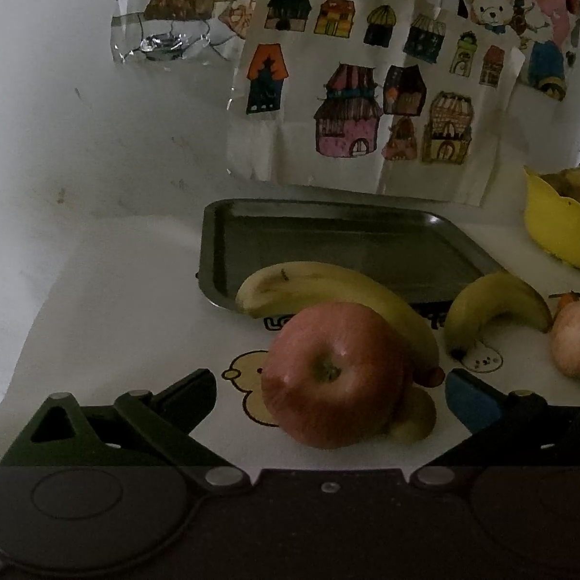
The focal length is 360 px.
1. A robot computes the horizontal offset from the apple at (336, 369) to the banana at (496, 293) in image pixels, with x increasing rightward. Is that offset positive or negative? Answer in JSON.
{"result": "positive"}
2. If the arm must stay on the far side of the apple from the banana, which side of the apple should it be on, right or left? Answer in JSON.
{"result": "left"}
